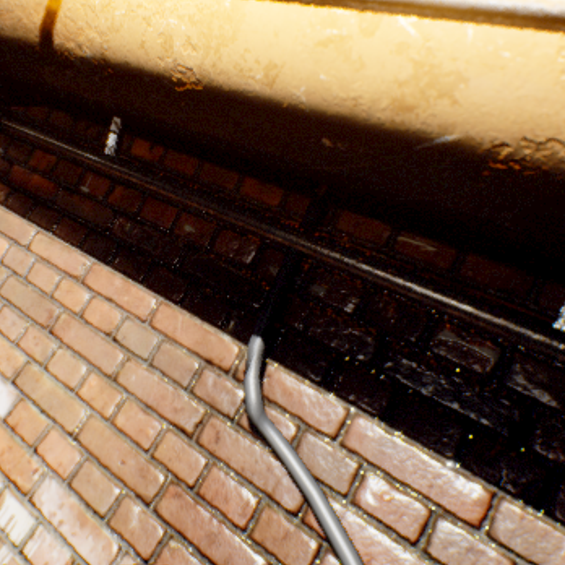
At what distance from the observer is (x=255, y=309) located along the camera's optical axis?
1.42 metres

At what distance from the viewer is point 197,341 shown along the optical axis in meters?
1.45

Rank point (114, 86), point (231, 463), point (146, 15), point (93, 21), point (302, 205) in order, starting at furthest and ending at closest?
point (302, 205)
point (231, 463)
point (114, 86)
point (93, 21)
point (146, 15)

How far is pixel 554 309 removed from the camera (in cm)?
118

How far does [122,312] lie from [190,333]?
0.83ft

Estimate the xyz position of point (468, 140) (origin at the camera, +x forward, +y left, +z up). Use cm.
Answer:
(68, -22, 18)

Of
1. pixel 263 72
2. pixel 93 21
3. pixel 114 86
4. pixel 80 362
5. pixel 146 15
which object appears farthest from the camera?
pixel 80 362

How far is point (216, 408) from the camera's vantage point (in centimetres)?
137

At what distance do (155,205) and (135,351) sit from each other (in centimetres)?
47

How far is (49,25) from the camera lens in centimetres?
99

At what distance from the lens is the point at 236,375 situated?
1.38 metres

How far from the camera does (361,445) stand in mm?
1252

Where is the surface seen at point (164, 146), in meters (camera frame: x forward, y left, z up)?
(1.63, 0.39, 0.45)

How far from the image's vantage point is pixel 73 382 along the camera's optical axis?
1501mm

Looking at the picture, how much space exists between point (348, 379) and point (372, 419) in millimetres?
102

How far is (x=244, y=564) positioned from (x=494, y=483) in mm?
554

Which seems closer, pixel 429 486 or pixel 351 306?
pixel 429 486

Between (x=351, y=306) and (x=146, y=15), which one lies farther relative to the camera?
(x=351, y=306)

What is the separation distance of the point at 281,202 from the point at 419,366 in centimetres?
54

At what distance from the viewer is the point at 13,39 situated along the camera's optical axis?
3.55ft

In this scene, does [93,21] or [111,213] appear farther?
[111,213]

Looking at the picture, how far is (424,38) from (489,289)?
28.1 inches

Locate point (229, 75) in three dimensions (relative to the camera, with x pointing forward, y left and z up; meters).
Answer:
(0.81, 0.09, 0.34)
